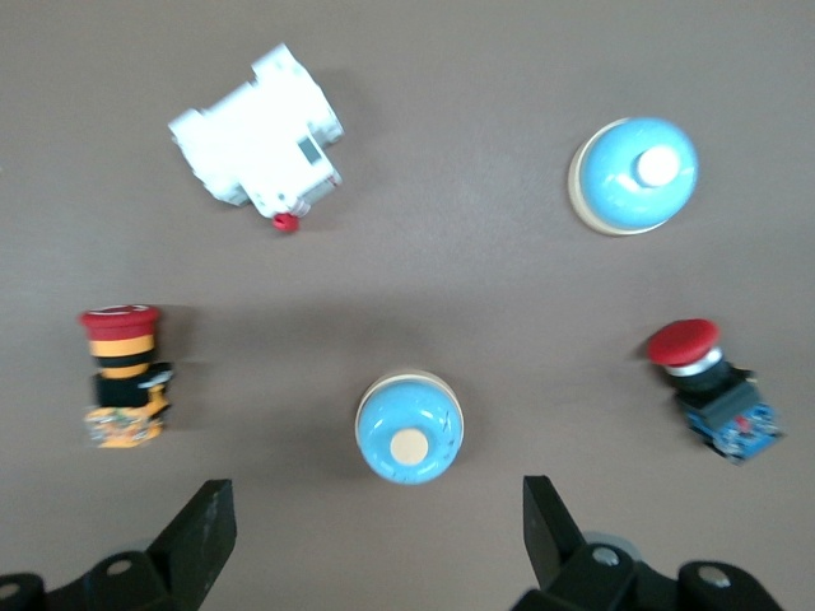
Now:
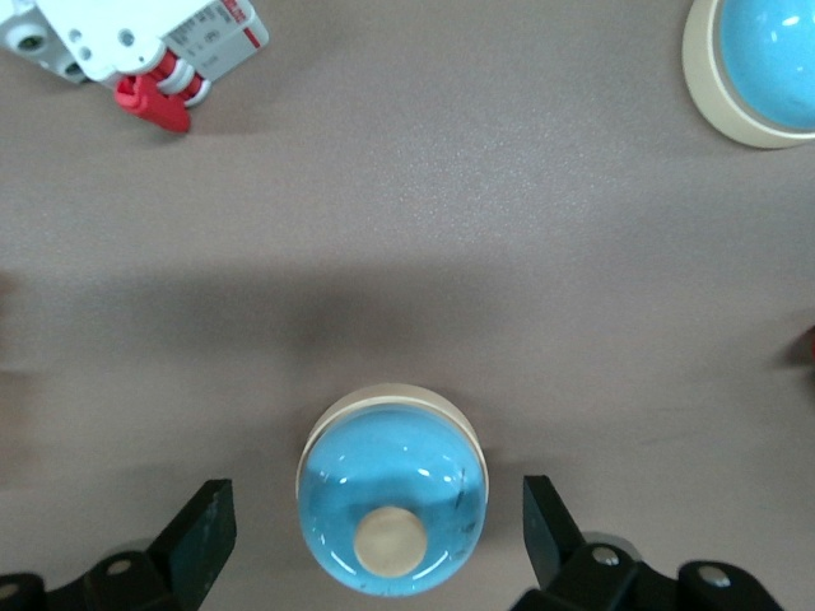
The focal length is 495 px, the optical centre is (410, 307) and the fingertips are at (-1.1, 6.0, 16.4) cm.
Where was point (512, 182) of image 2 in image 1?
[476, 256]
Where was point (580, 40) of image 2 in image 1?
[511, 177]
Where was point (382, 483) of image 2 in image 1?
[405, 418]
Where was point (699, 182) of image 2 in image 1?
[580, 254]
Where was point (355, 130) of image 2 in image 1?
[388, 228]
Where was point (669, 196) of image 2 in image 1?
[563, 262]
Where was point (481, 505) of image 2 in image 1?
[458, 432]
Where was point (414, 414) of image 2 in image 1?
[421, 384]
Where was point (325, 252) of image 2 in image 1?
[371, 293]
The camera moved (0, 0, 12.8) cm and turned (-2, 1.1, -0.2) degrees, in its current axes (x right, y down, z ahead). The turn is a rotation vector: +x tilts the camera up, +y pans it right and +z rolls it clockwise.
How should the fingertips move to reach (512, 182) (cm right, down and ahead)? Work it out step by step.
In image 1: (476, 256)
Lens distortion: small
Without the rotation = (476, 256) rotated by (2, -1.1, 0.2) degrees = (467, 239)
Parallax in y = 239 − 182 = 57 px
Pixels from centre = 239 − 307 = -68 px
Depth = (focal length × move down − pixels from centre × move ahead) / parallax = (495 × 0 − (-68) × 12.8) / 57 = (0 − (-870.4)) / 57 = 870.4 / 57 = 15.3 cm
Right of the camera = (x − centre x) × depth / focal length = (512 − 410) × 15.3 / 495 = 3.2 cm
Down from the camera = (y − centre y) × depth / focal length = (182 − 307) × 15.3 / 495 = -3.9 cm
From the fingertips = (right, down, depth) − fingertips = (3.2, -3.9, 15.3) − (-1.1, 6.0, 16.4) = (4.3, -9.9, -1.1) cm
If I closed now, would that point be between the fingertips? no
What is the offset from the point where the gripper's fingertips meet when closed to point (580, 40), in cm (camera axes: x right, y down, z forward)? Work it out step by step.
In image 1: (511, 177)
Lens distortion: small
Without the rotation = (511, 177) rotated by (2, -1.1, 0.2) degrees = (503, 159)
Parallax in y = 159 − 40 = 119 px
Pixels from centre = 159 − 307 = -148 px
Depth = (focal length × move down − pixels from centre × move ahead) / parallax = (495 × 0 − (-148) × 12.8) / 119 = (0 − (-1894.4)) / 119 = 1894.4 / 119 = 15.9 cm
Right of the camera = (x − centre x) × depth / focal length = (580 − 410) × 15.9 / 495 = 5.5 cm
Down from the camera = (y − centre y) × depth / focal length = (40 − 307) × 15.9 / 495 = -8.6 cm
From the fingertips = (right, down, depth) − fingertips = (5.5, -8.6, 15.9) − (-1.1, 6.0, 16.4) = (6.6, -14.6, -0.5) cm
If I closed now, would that point be between the fingertips? no
